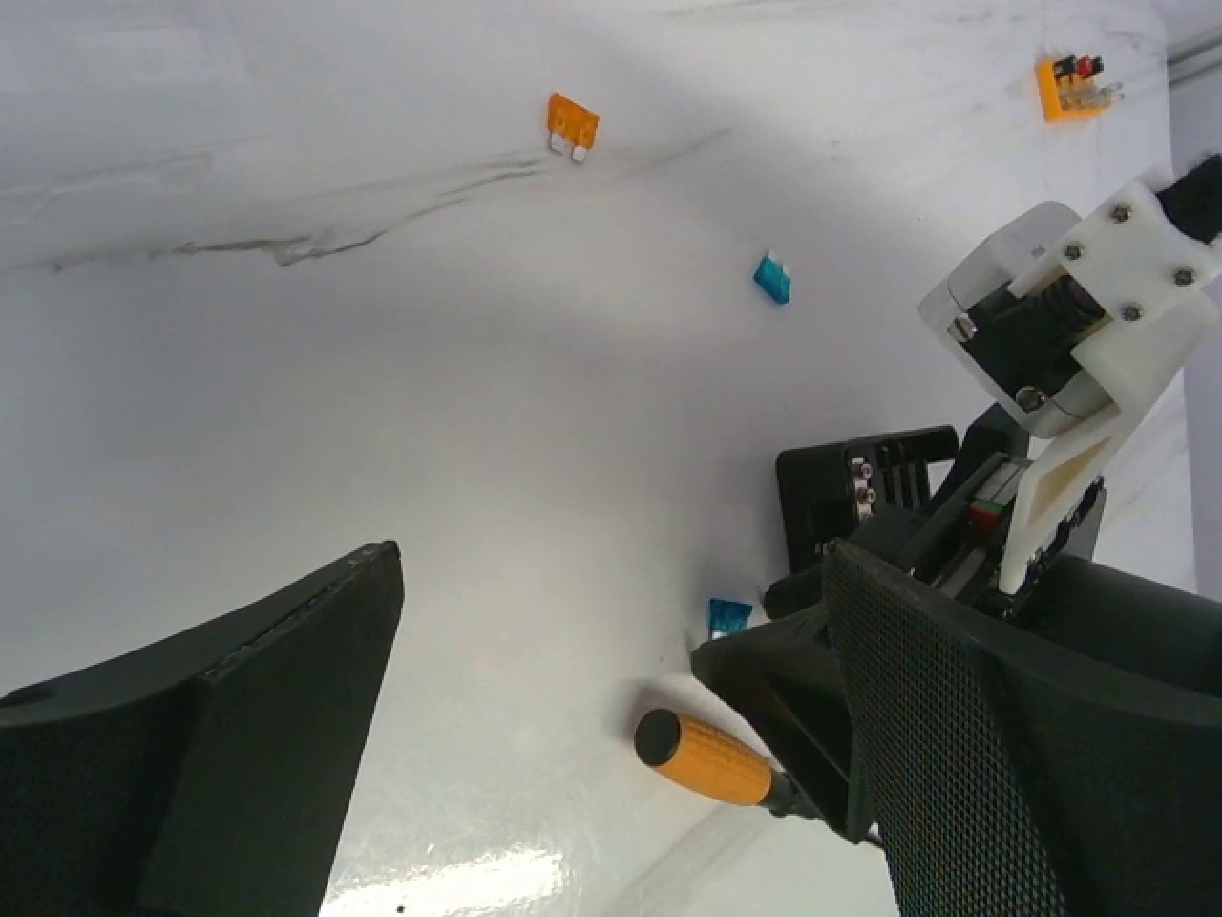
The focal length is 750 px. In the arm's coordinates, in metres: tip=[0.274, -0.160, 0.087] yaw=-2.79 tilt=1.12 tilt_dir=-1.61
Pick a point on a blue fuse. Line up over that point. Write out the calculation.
Blue fuse: pixel (770, 276)
Going straight down, the gripper lands at: (415, 549)
Offset right in the picture ≈ 0.149 m
Offset up in the picture ≈ 0.111 m
Picture right, in the arm's axes = (cos(yaw), sin(yaw)) = (cos(-2.79), sin(-2.79)) = (-0.939, -0.344)
Picture up, in the arm's axes = (-sin(yaw), cos(yaw)) = (0.344, -0.939)
Move = offset right * picture right + offset up * picture up = 0.149 * (-0.939, -0.344) + 0.111 * (0.344, -0.939) = (-0.102, -0.155) m
New position = tip + move = (0.274, -0.160) + (-0.102, -0.155) = (0.172, -0.315) m
Distance to move = sqrt((-0.102)^2 + (-0.155)^2) = 0.186 m
Lined up before moving (within 0.02 m)? 0.186 >= 0.02, so no
